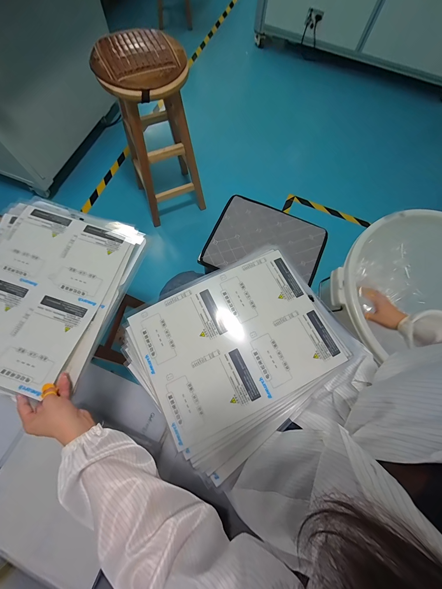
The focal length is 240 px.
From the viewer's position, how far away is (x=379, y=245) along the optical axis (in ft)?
2.962

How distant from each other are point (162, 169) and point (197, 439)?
4.569 feet

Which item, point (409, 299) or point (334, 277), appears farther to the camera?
point (409, 299)

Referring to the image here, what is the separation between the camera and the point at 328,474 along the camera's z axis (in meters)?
0.269

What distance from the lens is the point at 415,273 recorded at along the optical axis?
875 millimetres

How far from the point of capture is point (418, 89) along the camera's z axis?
1733 mm

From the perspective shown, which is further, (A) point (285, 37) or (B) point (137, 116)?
(A) point (285, 37)

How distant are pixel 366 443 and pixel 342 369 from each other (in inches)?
8.71

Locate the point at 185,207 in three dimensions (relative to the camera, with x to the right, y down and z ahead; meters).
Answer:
(-0.217, -0.535, 1.450)

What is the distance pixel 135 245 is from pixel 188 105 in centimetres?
204.2

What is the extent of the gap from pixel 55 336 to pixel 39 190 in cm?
125.8

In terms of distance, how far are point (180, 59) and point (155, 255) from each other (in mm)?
1011

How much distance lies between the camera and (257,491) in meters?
0.391

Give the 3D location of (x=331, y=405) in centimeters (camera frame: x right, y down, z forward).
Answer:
(18.9, 19.0, 40.2)

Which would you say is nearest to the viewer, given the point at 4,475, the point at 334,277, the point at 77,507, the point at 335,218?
the point at 77,507

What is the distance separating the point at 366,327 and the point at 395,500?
1.500 feet

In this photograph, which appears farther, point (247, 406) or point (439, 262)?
point (439, 262)

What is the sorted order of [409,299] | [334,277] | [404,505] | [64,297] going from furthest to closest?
[409,299] → [334,277] → [64,297] → [404,505]

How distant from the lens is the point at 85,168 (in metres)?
1.485

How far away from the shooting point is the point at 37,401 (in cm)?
42.0

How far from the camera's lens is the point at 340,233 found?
1410 millimetres

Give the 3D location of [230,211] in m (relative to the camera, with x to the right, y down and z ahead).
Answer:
(0.032, -0.271, 0.768)

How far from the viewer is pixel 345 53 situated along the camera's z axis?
1.694 m
